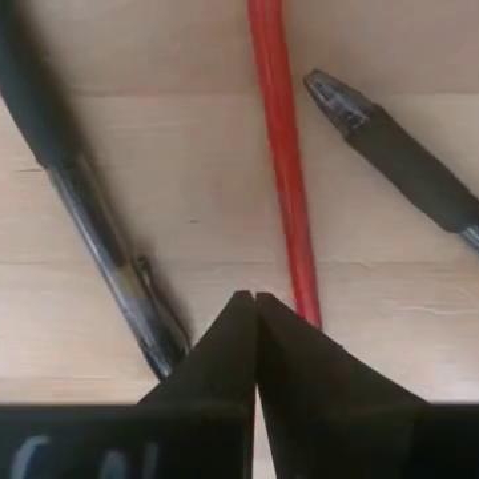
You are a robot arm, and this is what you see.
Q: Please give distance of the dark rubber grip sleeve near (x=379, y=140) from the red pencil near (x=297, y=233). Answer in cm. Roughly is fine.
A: 3 centimeters.
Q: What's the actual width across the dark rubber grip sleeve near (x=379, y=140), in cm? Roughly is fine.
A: 1 centimeter.
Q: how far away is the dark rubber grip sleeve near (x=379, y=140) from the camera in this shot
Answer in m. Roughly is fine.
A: 0.10 meters.
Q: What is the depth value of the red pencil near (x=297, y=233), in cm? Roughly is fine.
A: 12 centimeters.
